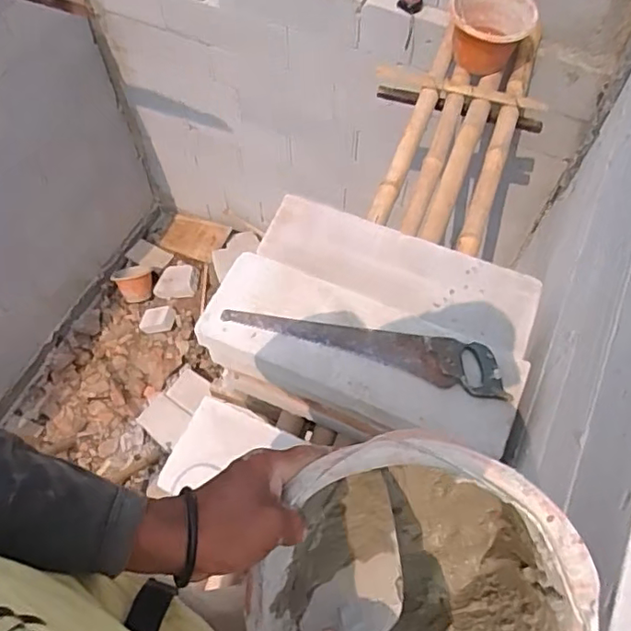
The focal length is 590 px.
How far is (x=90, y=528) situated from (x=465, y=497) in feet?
1.134

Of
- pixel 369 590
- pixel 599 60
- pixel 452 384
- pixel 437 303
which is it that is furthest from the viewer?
pixel 599 60

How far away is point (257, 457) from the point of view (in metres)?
0.397

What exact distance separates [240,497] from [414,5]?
7.581 feet

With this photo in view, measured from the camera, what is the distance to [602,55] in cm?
219.5

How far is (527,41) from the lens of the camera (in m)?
2.053

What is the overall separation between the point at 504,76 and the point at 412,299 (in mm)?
1081

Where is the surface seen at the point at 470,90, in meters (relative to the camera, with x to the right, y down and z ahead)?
(0.513, -0.745, 1.939)

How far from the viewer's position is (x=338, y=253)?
1.329 m

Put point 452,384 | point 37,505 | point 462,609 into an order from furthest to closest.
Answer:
point 452,384 > point 462,609 > point 37,505

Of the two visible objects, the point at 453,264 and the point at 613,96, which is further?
the point at 613,96

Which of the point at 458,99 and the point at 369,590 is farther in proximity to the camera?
the point at 458,99

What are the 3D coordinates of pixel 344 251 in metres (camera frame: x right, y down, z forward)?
(0.066, -0.145, 1.327)

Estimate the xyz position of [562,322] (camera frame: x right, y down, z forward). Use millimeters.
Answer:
(519, 14, 1230)

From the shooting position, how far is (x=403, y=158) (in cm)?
177.6

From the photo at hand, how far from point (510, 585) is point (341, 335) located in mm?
651

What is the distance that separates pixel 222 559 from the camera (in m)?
0.358

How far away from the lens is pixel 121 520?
0.346 m

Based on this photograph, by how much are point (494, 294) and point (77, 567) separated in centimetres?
106.9

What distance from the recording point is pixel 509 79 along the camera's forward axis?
1919 millimetres

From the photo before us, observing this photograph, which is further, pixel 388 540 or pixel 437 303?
pixel 437 303

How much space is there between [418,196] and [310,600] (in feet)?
4.892

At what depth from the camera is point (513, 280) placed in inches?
50.78
